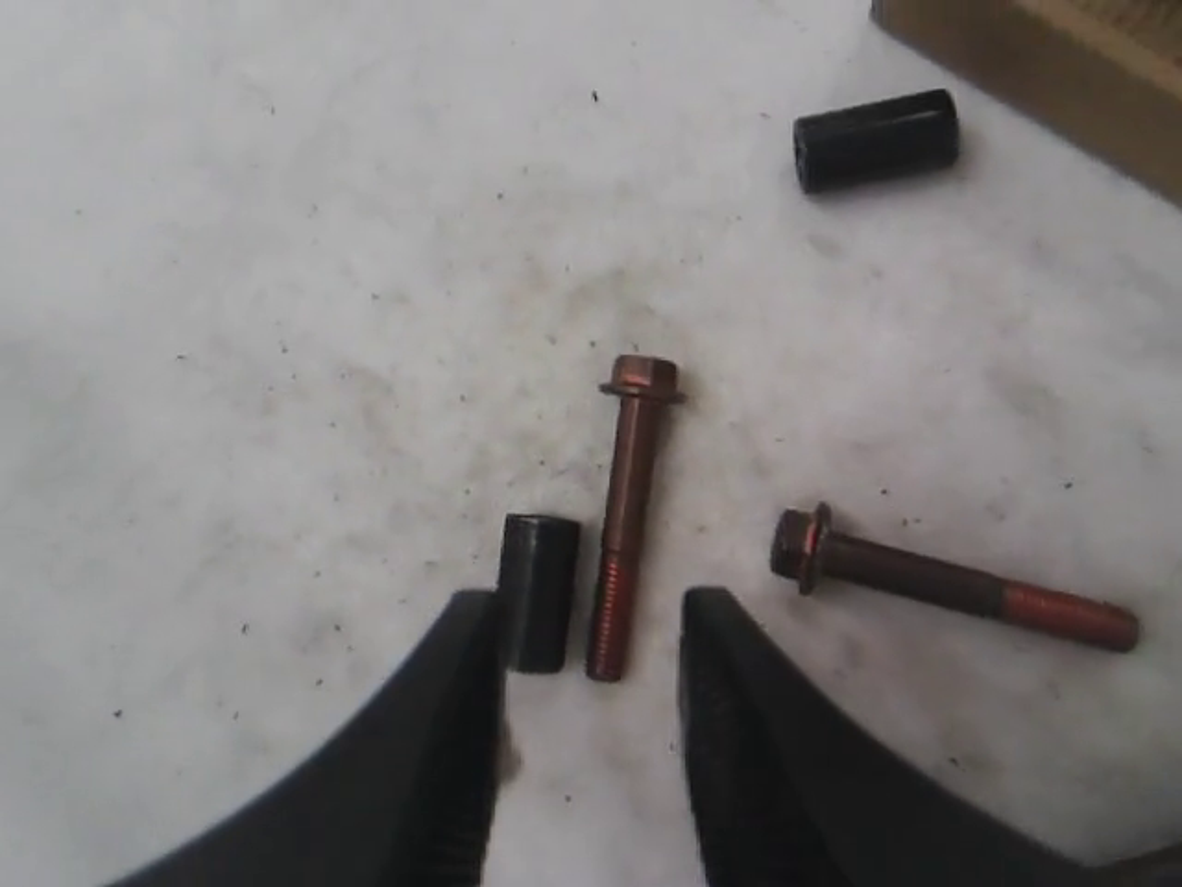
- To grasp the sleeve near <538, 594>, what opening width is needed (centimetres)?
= 1.8
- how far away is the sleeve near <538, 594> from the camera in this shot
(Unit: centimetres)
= 20.3
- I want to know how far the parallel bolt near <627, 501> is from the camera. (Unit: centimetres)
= 20.7
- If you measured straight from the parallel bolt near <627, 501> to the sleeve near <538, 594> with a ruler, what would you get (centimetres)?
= 2.9
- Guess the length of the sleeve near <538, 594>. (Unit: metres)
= 0.035
